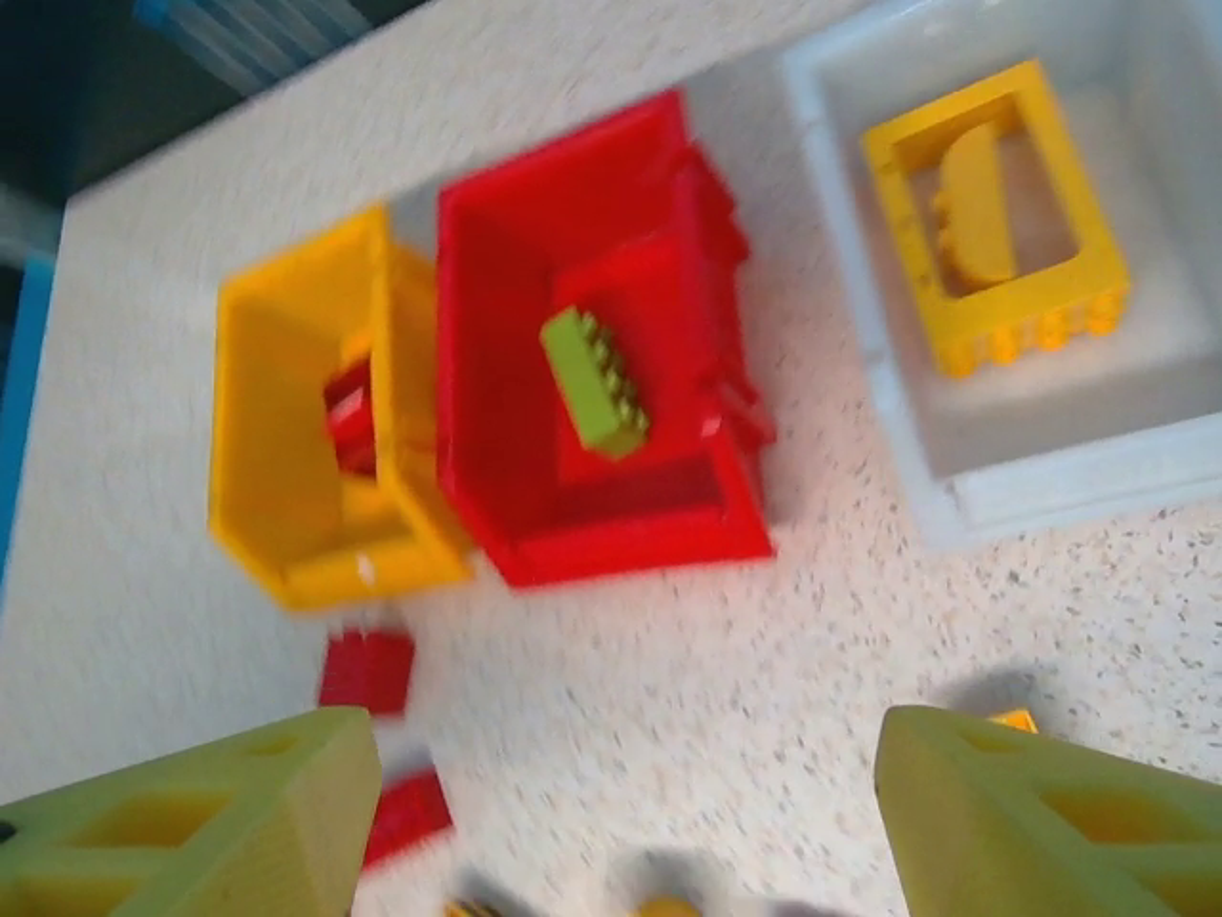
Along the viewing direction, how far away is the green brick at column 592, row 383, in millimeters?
Maybe 328 millimeters.

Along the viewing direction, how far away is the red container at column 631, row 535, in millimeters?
Maybe 294 millimeters.

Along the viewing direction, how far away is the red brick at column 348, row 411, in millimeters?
Maybe 378 millimeters.

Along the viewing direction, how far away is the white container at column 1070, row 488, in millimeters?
Maybe 231 millimeters.

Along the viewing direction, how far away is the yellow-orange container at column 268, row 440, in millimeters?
Maybe 393 millimeters.

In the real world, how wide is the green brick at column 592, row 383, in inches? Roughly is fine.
I'd say 1 inch.

